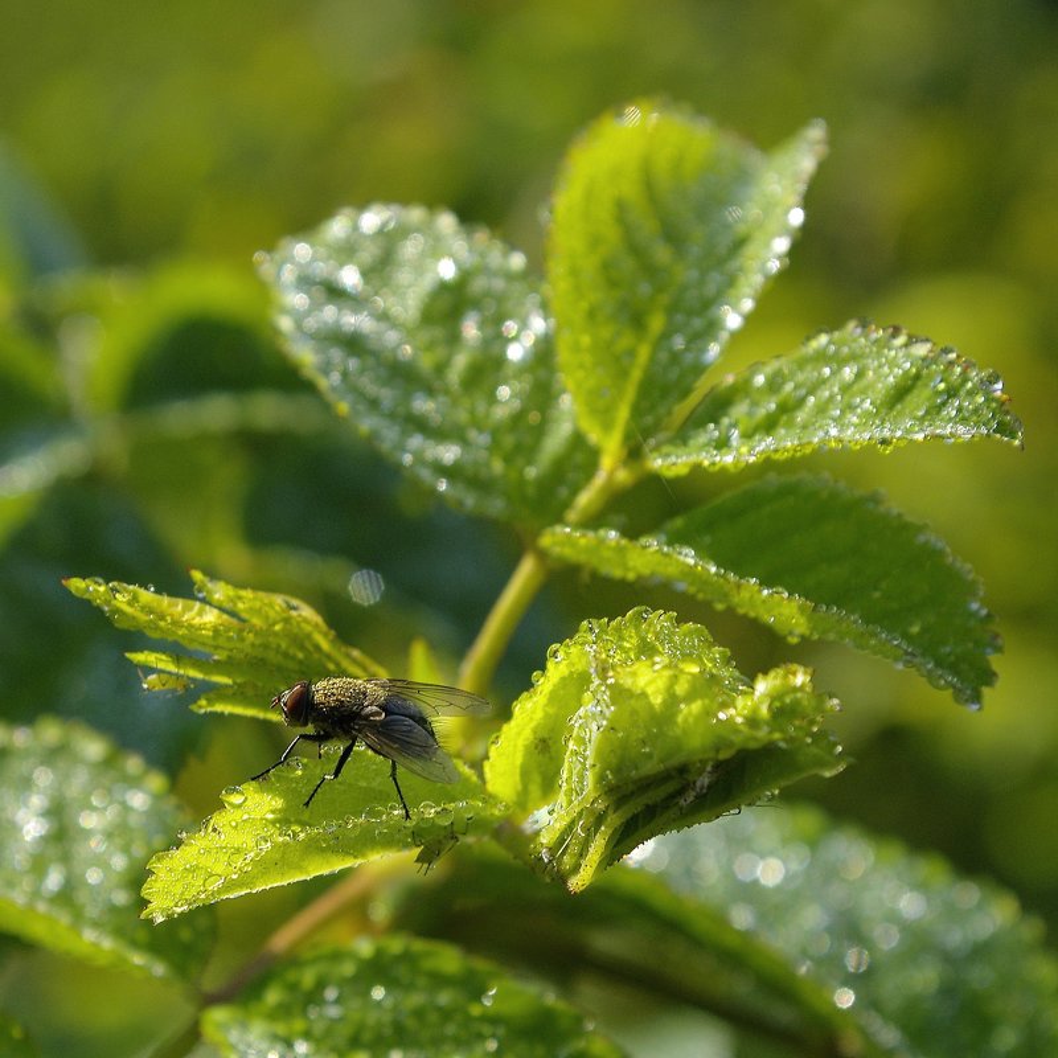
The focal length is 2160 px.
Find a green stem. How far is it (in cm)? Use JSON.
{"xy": [533, 581], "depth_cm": 9.8}
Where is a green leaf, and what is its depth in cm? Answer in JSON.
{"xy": [817, 575], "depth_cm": 8.9}
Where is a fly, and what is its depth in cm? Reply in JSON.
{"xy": [377, 724], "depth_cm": 8.7}
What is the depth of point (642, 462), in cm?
9.6
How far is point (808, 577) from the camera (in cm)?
8.9
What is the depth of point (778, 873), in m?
0.120
